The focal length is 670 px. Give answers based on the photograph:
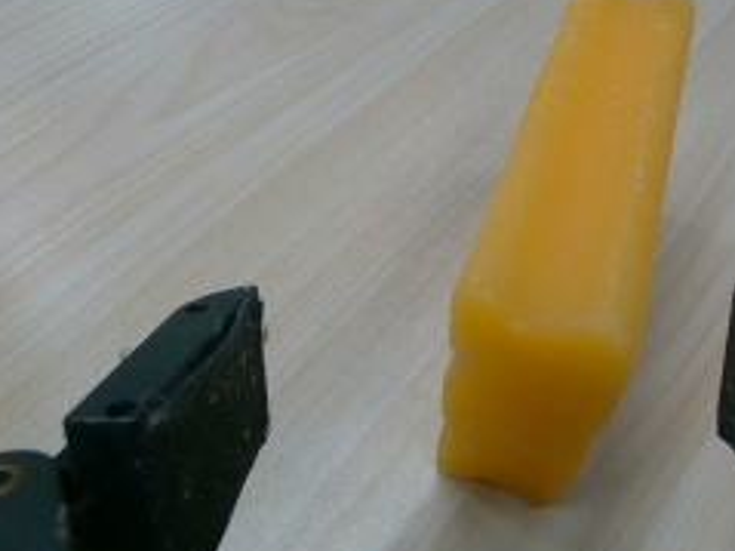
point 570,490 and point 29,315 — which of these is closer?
point 570,490

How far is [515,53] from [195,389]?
22.1 centimetres

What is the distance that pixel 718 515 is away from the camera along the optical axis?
0.466 feet

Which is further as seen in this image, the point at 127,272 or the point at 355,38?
the point at 355,38

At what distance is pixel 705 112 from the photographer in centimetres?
23.2

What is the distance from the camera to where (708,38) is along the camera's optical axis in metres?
0.26

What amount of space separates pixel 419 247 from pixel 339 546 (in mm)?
87

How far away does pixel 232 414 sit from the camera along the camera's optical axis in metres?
0.09

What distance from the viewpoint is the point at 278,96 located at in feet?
0.80

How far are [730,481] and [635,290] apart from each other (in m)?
0.07

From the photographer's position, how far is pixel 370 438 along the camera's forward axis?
16.0cm

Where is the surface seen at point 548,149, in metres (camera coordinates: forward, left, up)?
(0.137, -0.038, 0.026)

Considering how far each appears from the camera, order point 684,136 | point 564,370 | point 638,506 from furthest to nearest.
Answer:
point 684,136, point 638,506, point 564,370

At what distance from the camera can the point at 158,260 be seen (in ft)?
0.65

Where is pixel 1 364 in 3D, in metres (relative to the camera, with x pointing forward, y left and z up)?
(0.180, 0.093, -0.023)

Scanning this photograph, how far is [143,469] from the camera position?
6.8 cm

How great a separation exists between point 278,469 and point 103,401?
92 mm

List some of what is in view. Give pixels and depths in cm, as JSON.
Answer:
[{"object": "block", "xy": [567, 263], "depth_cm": 11.7}]
